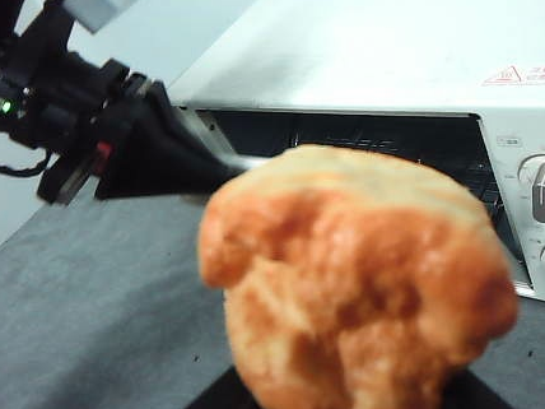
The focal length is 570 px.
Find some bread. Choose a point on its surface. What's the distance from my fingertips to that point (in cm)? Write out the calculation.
Where the fingertips would meet: at (348, 346), depth ≈ 12.3 cm
Bread: at (357, 261), depth ≈ 7.7 cm
Ahead = object depth - fingertip depth = 7.7 - 12.3 = -4.6 cm
Right of the fingertips ≈ 0.1 cm
Down from the fingertips ≈ -2.2 cm
Total distance = sqrt(ahead^2 + right^2 + down^2) = sqrt((-4.6)^2 + 0.1^2 + (-2.2)^2) = 5.1 cm
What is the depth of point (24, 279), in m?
0.763
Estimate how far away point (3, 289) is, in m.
0.767
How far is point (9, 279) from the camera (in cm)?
77.8
